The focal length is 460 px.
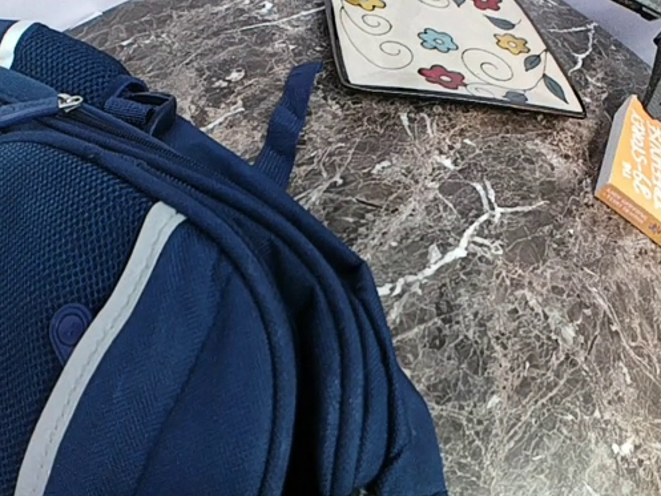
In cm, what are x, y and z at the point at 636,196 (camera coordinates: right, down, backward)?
(22.6, -4.1, -28.5)

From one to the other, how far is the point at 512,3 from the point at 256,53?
0.285 m

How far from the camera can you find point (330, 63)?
0.339 meters

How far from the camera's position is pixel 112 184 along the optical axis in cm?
13.9

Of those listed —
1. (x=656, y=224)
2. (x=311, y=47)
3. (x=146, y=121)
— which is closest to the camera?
(x=146, y=121)

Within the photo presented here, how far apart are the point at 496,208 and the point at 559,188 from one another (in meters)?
0.064

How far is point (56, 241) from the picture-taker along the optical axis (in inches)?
5.20

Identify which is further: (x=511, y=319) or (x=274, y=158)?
(x=274, y=158)

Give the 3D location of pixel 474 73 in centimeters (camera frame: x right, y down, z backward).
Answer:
(11.7, -14.3, -34.2)

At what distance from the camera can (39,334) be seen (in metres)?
0.123

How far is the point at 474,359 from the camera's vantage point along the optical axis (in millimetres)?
231

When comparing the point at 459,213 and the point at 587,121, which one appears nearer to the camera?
the point at 459,213

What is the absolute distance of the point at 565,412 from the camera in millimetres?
221

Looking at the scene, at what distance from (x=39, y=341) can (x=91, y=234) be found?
39 millimetres

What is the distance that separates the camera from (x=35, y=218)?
131mm

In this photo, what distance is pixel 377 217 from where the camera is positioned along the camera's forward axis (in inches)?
10.59

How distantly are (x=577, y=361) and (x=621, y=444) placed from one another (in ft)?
0.195

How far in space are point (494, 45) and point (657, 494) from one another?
1.238ft

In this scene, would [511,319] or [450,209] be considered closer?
[511,319]

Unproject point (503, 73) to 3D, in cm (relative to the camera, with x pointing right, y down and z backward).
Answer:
(14.6, -14.8, -34.9)

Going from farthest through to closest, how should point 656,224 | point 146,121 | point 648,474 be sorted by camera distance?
1. point 656,224
2. point 648,474
3. point 146,121

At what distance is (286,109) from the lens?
0.300m

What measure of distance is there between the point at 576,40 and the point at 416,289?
1.294 ft
